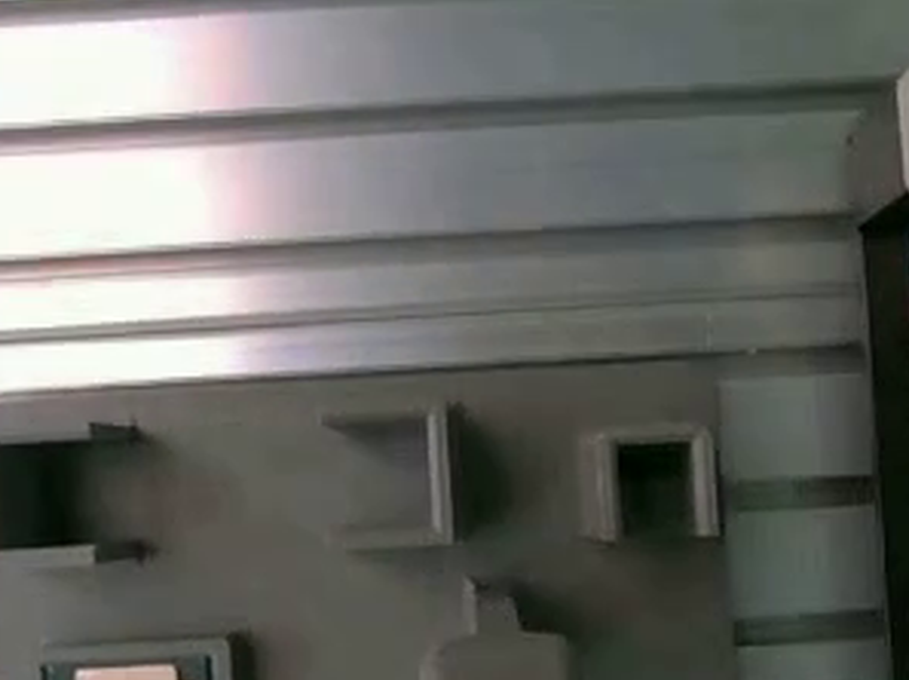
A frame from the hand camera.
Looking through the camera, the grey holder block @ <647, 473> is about 13.5 inches away.
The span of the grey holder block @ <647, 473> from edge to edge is 1.3 inches.
